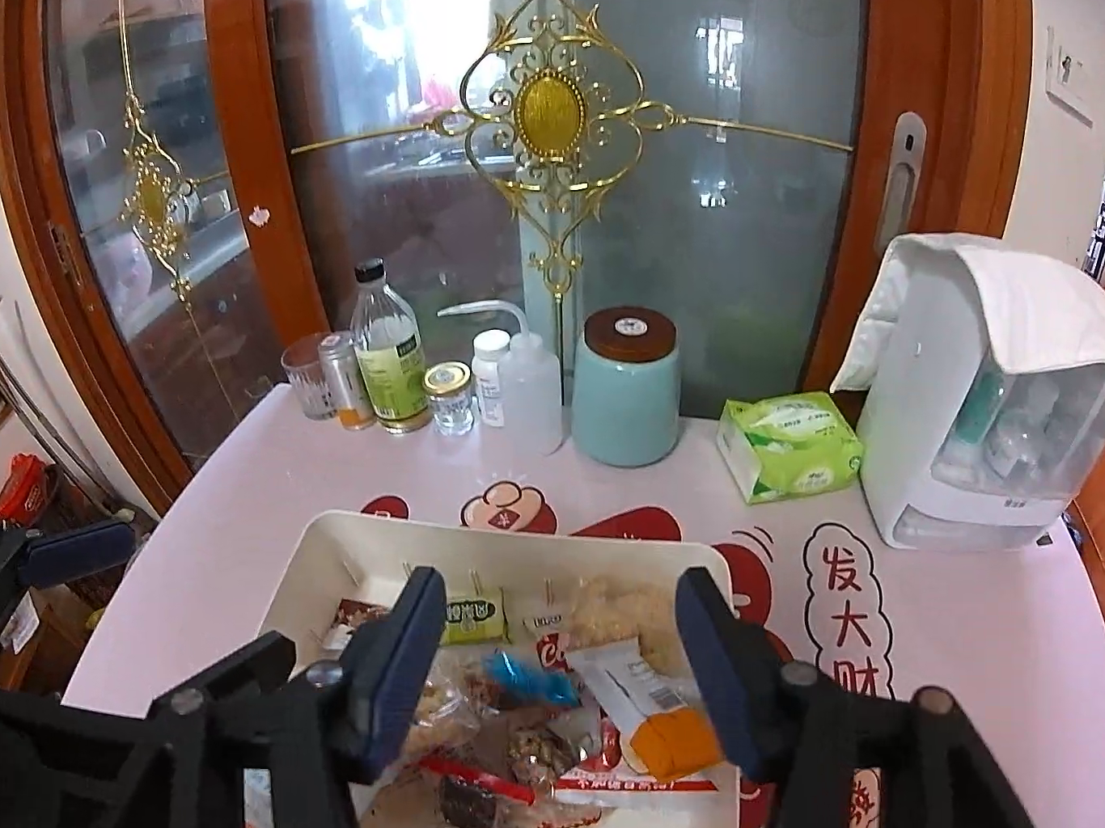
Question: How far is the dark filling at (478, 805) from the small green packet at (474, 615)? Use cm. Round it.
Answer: 16

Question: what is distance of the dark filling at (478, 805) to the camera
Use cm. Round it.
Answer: 24

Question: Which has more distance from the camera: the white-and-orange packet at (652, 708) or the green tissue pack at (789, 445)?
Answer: green tissue pack

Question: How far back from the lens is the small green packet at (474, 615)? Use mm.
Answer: 368

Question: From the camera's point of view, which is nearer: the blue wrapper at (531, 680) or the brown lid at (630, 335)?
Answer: blue wrapper

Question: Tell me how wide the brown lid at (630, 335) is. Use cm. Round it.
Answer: 9

